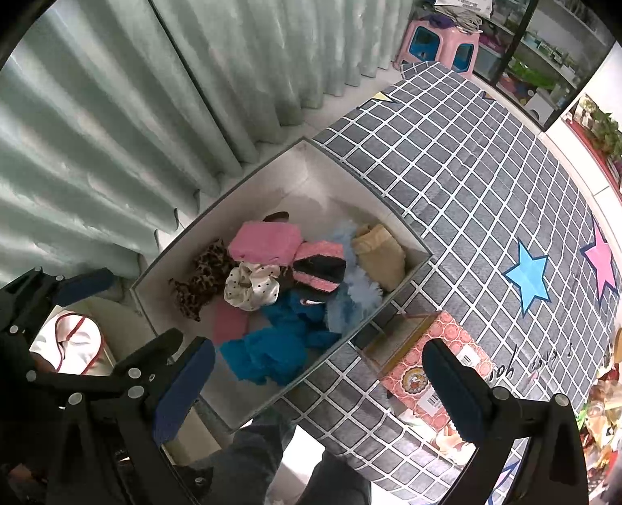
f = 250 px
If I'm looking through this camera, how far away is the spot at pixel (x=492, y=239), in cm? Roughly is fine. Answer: 32 centimetres
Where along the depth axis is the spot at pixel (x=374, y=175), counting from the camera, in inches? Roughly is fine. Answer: 14 inches
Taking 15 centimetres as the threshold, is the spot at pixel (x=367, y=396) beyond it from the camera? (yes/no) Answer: yes
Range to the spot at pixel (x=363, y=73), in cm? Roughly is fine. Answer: 108 centimetres
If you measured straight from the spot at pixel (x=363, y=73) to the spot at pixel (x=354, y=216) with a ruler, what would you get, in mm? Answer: 1202 millimetres
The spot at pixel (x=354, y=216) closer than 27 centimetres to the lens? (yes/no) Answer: no
